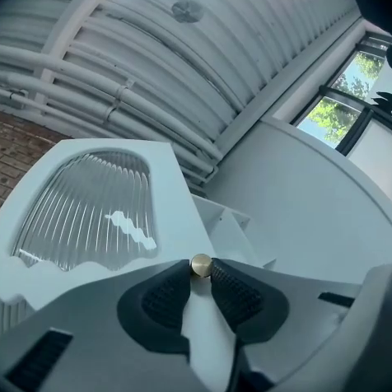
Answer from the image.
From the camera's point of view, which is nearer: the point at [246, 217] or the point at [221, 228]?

point at [221, 228]

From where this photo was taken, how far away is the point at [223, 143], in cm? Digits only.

144.0

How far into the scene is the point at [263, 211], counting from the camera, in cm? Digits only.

97.7

